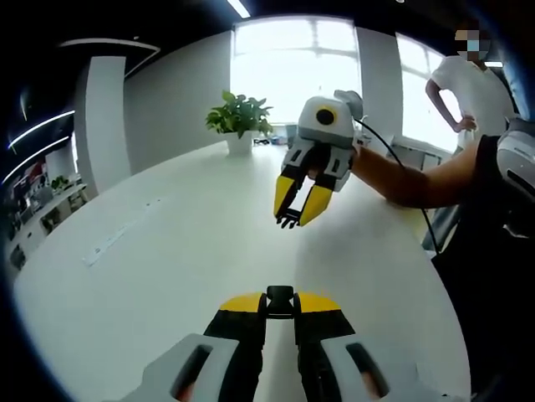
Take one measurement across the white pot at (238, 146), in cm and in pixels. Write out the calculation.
True span ≈ 13.4 cm
Edges: (227, 143), (252, 143)
Span in pixels = 252 - 227 = 25 px
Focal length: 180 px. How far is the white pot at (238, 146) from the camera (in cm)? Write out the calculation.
Distance from the camera = focal length × true span / span in pixels = 180 × 13.4 / 25 = 96.5 cm
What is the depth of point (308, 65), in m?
1.70
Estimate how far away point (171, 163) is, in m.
0.87
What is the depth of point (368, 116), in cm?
179.3
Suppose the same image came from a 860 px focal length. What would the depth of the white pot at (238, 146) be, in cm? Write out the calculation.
Distance from the camera = focal length × true span / span in pixels = 860 × 13.4 / 25 = 461.0 cm
